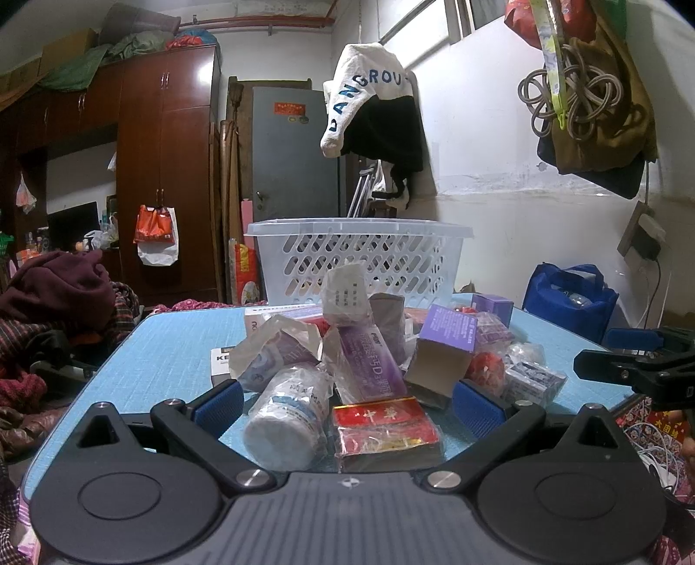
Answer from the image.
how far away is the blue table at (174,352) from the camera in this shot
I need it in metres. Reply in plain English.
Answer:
I'd estimate 0.321 m.
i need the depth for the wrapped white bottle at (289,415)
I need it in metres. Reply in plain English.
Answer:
It's 0.160 m away.
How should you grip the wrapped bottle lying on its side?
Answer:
Gently around its body, without crushing it.
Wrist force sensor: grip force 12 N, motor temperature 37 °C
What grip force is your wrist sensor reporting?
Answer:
The grip force is 12 N.
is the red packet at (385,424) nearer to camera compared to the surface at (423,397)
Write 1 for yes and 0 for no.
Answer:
1
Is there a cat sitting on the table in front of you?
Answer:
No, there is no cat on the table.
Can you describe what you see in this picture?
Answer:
A gripper is in front of a blue table holding a pile of small boxes, packets and a white bottle, with a plastic basket behind them in a cluttered room with a wardrobe and hanging clothes and bags.
